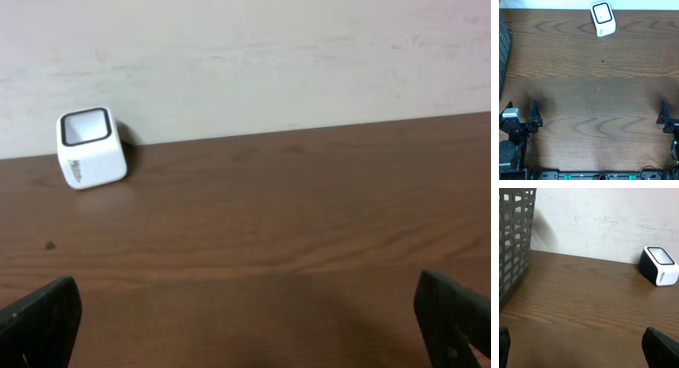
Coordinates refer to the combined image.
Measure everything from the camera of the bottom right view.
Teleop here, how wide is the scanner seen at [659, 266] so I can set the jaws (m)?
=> It's about 0.136m across.
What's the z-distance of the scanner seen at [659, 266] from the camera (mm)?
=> 475mm.
